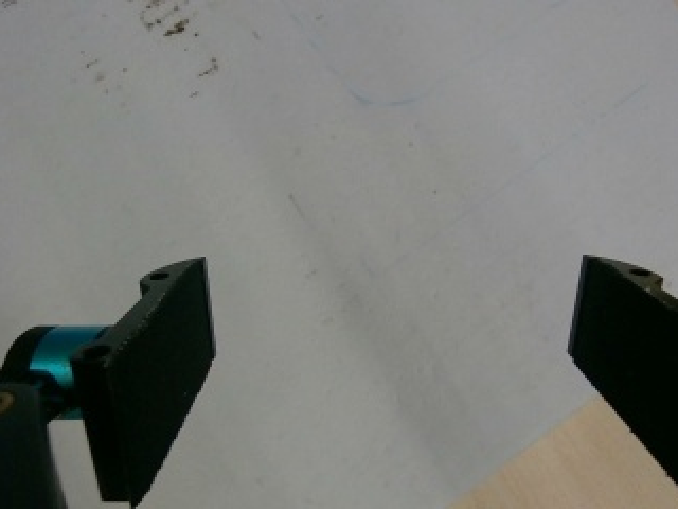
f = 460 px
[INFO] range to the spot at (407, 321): 25.5 centimetres.
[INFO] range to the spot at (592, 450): 24.7 centimetres.
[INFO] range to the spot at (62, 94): 26.9 centimetres.
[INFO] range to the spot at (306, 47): 27.5 centimetres.
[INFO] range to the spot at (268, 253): 25.9 centimetres.
